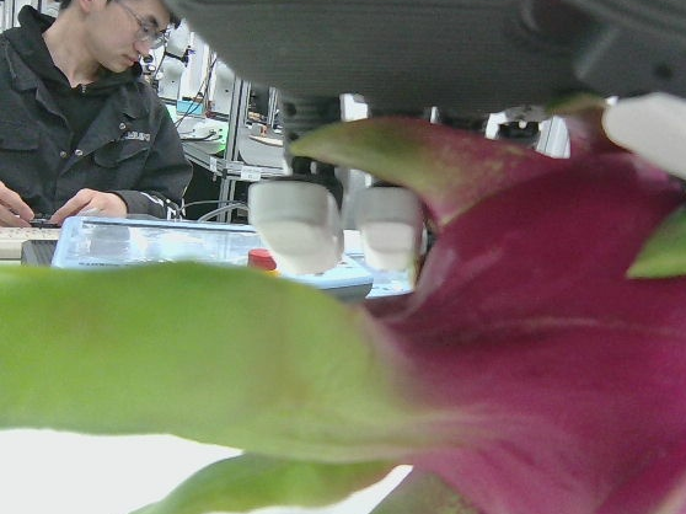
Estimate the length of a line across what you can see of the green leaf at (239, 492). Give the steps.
True span: about 1.1 cm
Endpoints: (231, 457), (244, 512)
Span in pixels = sqrt((244 - 231)^2 + (512 - 457)^2) = 57 px
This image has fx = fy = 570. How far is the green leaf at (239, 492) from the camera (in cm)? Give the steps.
Distance = focal length * true span / span in pixels = 570 * 1.1 / 57 = 11.0 cm
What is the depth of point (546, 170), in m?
0.098
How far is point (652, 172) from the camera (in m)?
0.092
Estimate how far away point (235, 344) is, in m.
0.074
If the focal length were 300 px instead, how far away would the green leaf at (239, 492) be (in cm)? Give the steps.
Distance = focal length * true span / span in pixels = 300 * 1.1 / 57 = 5.8 cm
